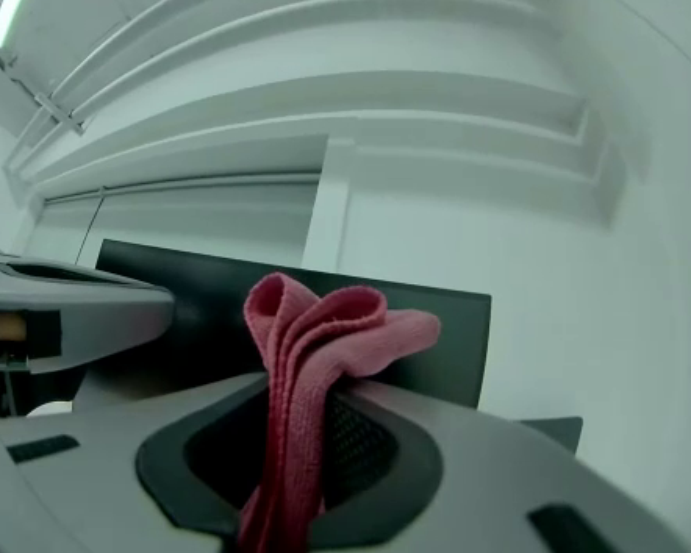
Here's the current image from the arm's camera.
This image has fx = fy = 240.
the point at x=238, y=235 distance from viewpoint: 942 millimeters.
shallower of the point at x=430, y=363 and the point at x=427, y=278: The point at x=430, y=363.
dist the point at x=238, y=235 to the point at x=430, y=363: 922 millimeters.
the point at x=171, y=242 depth (from camera): 957 millimeters.
est. distance the point at x=290, y=253 to the point at x=157, y=328: 815 millimeters.
3D distance between the point at x=427, y=278 and the point at x=171, y=242: 1138 millimeters.
the point at x=158, y=274 range from camera: 279 millimeters.
